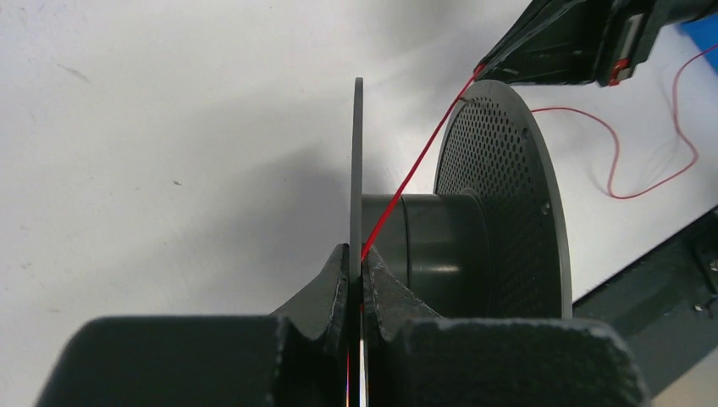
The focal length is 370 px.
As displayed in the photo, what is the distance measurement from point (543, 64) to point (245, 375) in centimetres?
29.6

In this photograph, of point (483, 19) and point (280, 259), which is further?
point (483, 19)

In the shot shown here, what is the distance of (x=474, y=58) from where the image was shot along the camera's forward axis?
1.246 ft

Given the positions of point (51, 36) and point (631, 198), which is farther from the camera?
point (631, 198)

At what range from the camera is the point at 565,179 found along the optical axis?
0.392 metres

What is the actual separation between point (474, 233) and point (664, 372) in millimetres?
398

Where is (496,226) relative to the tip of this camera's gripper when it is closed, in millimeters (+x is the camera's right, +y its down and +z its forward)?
(60, -10, 12)

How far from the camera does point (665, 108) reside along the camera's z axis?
0.431 m

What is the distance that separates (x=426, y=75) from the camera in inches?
14.41

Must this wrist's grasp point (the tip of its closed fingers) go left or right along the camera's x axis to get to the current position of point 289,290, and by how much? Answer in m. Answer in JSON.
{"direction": "left", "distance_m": 0.063}

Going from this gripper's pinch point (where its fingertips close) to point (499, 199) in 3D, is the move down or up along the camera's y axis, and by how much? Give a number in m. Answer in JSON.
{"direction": "up", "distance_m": 0.022}

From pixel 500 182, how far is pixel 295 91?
23.5cm

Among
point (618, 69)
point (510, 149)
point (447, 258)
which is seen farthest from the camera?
point (618, 69)

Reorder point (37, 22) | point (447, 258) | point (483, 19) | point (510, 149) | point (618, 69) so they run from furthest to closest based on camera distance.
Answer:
point (483, 19) → point (37, 22) → point (618, 69) → point (447, 258) → point (510, 149)

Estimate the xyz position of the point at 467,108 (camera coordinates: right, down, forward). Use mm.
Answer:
(56, -53, 197)

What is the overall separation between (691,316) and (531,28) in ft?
1.303

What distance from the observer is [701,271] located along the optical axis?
424mm

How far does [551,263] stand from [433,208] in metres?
0.076

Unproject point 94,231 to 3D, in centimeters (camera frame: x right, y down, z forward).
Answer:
(-21.5, 1.9, 28.9)

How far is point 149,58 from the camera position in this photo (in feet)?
1.014

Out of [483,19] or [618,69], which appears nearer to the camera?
[618,69]

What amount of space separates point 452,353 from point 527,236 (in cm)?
11.5

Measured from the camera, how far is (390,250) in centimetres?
17.6

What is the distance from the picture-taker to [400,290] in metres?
0.094

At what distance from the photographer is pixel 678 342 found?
40.9 cm

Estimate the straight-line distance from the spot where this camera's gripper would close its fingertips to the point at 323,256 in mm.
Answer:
184

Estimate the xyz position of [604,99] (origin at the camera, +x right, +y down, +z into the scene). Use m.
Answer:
(0.274, -0.123, 0.413)
